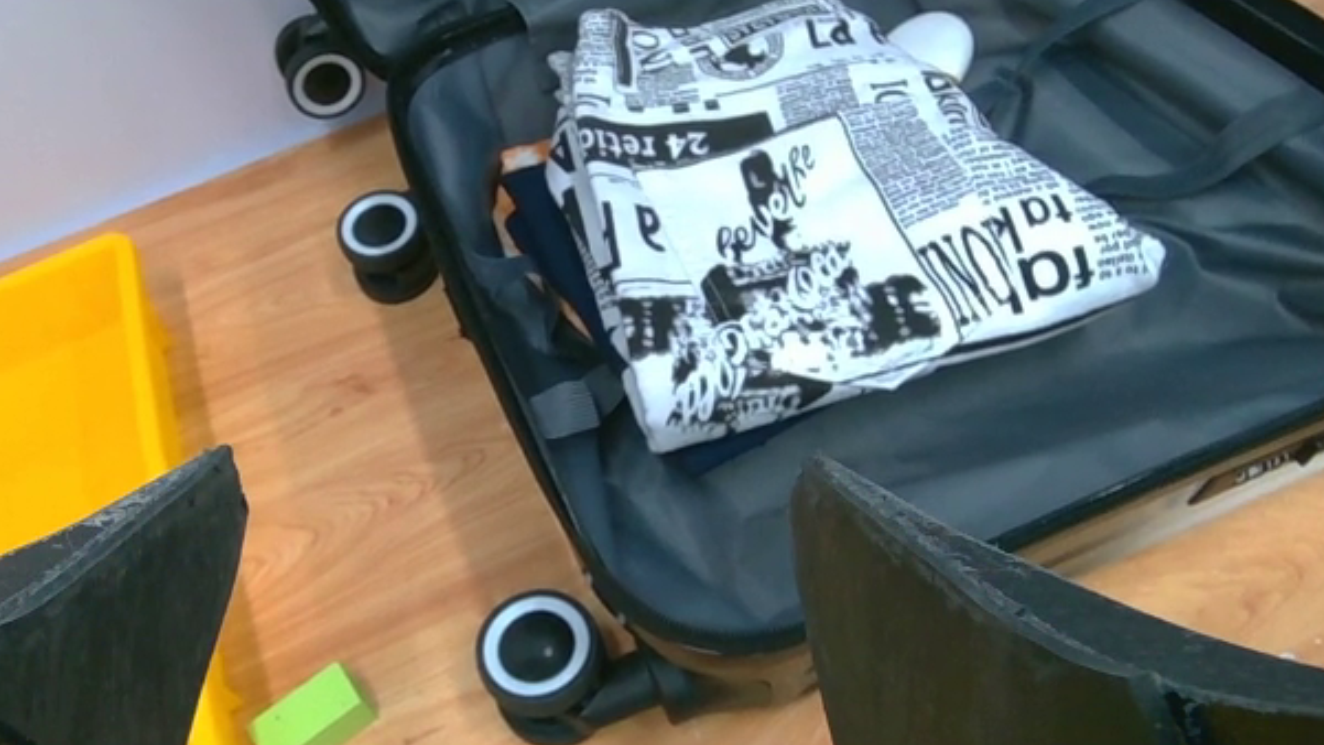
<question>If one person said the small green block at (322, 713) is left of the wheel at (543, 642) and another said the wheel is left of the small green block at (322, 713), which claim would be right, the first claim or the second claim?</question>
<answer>The first claim</answer>
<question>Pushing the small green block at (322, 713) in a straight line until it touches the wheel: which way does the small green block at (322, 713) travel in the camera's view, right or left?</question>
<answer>Right</answer>
